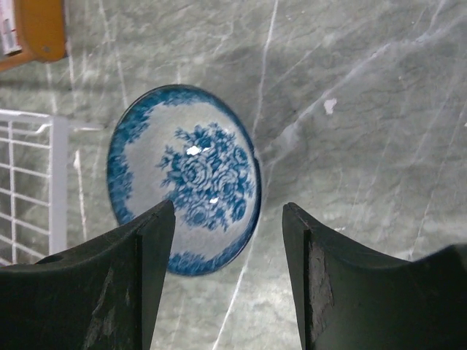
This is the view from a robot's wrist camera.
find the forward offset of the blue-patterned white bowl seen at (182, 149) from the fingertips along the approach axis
Approximately 7.3 centimetres

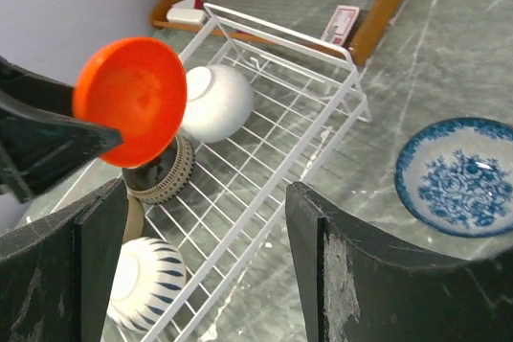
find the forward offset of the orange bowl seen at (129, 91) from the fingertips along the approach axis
Approximately 15.3 centimetres

